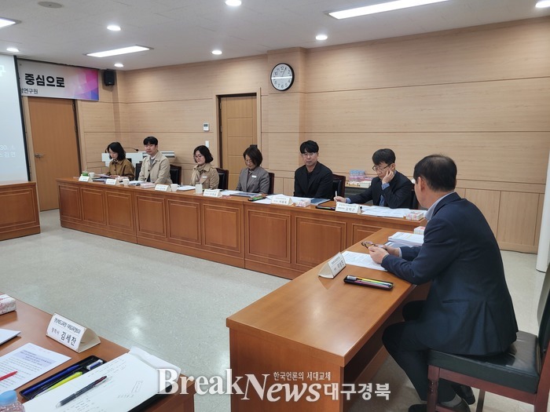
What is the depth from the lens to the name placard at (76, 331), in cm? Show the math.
Edge pixels: (50, 320), (100, 343)
Real size parallel to the image plane ≈ 19.5 cm
Apparent size = √((100 − 50)² + (343 − 320)²) = 55 px
Focal length ≈ 410 px
Distance from the camera = focal length × real size ÷ apparent size = 410 × 19.5 ÷ 55 = 145.4 cm
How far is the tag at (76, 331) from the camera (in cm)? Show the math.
Edge pixels: (49, 320), (99, 343)
Real size parallel to the image plane ≈ 19.5 cm
Apparent size = √((99 − 49)² + (343 − 320)²) = 55 px
Distance from the camera = focal length × real size ÷ apparent size = 410 × 19.5 ÷ 55 = 145.4 cm
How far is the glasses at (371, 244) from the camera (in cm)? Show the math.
Edge pixels: (361, 244), (386, 247)
Real size parallel to the image plane ≈ 14.4 cm
Apparent size = √((386 − 361)² + (247 − 244)²) = 25 px
Distance from the camera = focal length × real size ÷ apparent size = 410 × 14.4 ÷ 25 = 236.2 cm
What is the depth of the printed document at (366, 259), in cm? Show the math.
Edge pixels: (345, 262), (385, 269)
Real size parallel to the image plane ≈ 22.7 cm
Apparent size = √((385 − 345)² + (269 − 262)²) = 41 px
Distance from the camera = focal length × real size ÷ apparent size = 410 × 22.7 ÷ 41 = 227.0 cm
